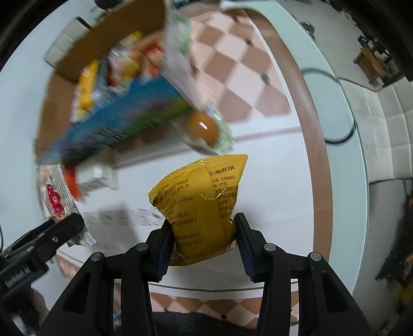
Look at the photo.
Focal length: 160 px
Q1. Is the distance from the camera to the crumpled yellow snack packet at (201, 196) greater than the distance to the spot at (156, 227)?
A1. no

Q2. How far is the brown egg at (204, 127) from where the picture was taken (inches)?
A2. Close to 7.4 inches.

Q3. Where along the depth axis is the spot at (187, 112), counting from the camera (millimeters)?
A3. That's 206 millimeters.

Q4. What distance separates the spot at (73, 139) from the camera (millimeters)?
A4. Approximately 173 millimeters.

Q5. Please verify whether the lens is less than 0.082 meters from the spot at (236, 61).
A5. no

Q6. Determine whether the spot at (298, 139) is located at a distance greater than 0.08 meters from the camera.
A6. yes

